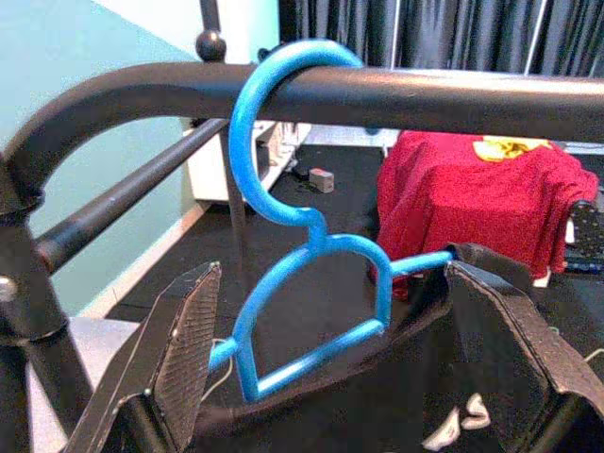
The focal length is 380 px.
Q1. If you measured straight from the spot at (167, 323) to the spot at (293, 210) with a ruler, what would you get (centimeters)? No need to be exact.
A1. 7 centimeters

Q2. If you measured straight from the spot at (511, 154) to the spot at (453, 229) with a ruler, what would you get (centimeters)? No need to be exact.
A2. 38 centimeters

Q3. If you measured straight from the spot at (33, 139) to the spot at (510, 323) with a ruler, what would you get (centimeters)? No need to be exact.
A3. 14 centimeters

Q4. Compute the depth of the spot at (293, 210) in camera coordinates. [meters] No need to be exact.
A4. 0.14 meters

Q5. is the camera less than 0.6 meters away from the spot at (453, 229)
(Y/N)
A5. N

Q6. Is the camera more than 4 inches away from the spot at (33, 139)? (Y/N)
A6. Y

